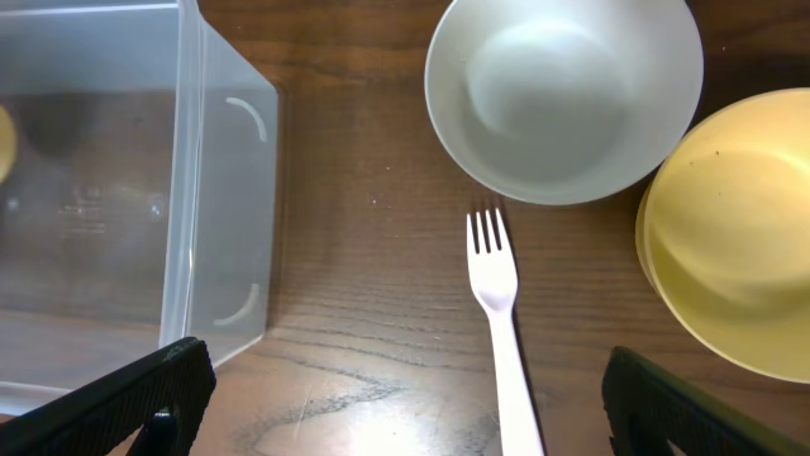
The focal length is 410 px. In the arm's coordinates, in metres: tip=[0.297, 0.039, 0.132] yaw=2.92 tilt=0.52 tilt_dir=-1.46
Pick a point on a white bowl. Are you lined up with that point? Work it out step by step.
White bowl: pixel (563, 80)
Going straight down, the gripper lands at: (448, 302)
Offset right in the picture ~ 0.064 m
Offset up in the picture ~ 0.125 m
Picture right, in the arm's axes = (cos(yaw), sin(yaw)) = (cos(2.92), sin(2.92)) = (-0.976, 0.220)
Picture up, in the arm's axes = (-sin(yaw), cos(yaw)) = (-0.220, -0.976)
Move = offset right * picture right + offset up * picture up = 0.064 * (-0.976, 0.220) + 0.125 * (-0.220, -0.976) = (-0.090, -0.108) m
Goal = tip + move = (0.297, 0.039) + (-0.090, -0.108) = (0.207, -0.069) m
Length of the move = sqrt((-0.090)**2 + (-0.108)**2) = 0.141 m
Lined up (within 0.02 m)? 0.141 >= 0.02, so no
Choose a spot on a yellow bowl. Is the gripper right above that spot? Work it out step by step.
Yellow bowl: pixel (724, 214)
Going straight down, the gripper lands at: (448, 302)
Offset right in the picture ~ 0.143 m
Offset up in the picture ~ 0.050 m
Picture right, in the arm's axes = (cos(yaw), sin(yaw)) = (cos(2.92), sin(2.92)) = (-0.976, 0.220)
Picture up, in the arm's axes = (-sin(yaw), cos(yaw)) = (-0.220, -0.976)
Move = offset right * picture right + offset up * picture up = 0.143 * (-0.976, 0.220) + 0.050 * (-0.220, -0.976) = (-0.151, -0.017) m
Goal = tip + move = (0.297, 0.039) + (-0.151, -0.017) = (0.146, 0.022) m
Length of the move = sqrt((-0.151)**2 + (-0.017)**2) = 0.152 m
Lined up (within 0.02 m)? 0.152 >= 0.02, so no
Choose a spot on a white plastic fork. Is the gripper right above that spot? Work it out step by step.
White plastic fork: pixel (494, 272)
Going straight down, the gripper lands at: (448, 302)
Offset right in the picture ~ 0.026 m
Offset up in the picture ~ 0.018 m
Picture right, in the arm's axes = (cos(yaw), sin(yaw)) = (cos(2.92), sin(2.92)) = (-0.976, 0.220)
Picture up, in the arm's axes = (-sin(yaw), cos(yaw)) = (-0.220, -0.976)
Move = offset right * picture right + offset up * picture up = 0.026 * (-0.976, 0.220) + 0.018 * (-0.220, -0.976) = (-0.029, -0.012) m
Goal = tip + move = (0.297, 0.039) + (-0.029, -0.012) = (0.268, 0.027) m
Length of the move = sqrt((-0.029)**2 + (-0.012)**2) = 0.031 m
Lined up (within 0.02 m)? 0.031 >= 0.02, so no
